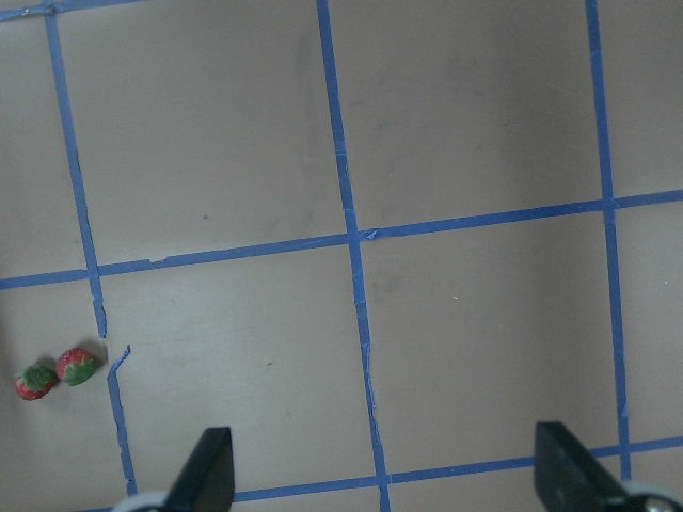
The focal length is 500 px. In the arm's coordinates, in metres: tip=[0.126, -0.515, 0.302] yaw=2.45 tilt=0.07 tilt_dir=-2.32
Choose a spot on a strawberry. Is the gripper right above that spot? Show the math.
Strawberry: pixel (36, 379)
Spot straight below the gripper: (358, 307)
Gap right in the picture ≈ -0.291 m
Gap up in the picture ≈ -0.056 m
Picture right, in the arm's axes = (cos(yaw), sin(yaw)) = (cos(2.45), sin(2.45)) = (-0.770, 0.638)
Picture up, in the arm's axes = (-sin(yaw), cos(yaw)) = (-0.638, -0.770)
Move = gap right × picture right + gap up × picture up = -0.291 × (-0.770, 0.638) + (-0.056) × (-0.638, -0.770) = (0.260, -0.143) m
Target = tip + move = (0.126, -0.515) + (0.260, -0.143) = (0.386, -0.658) m
Distance to move = √(0.260² + (-0.143)²) = 0.297 m
Lined up (within 0.02 m)? 0.297 ≥ 0.02, so no
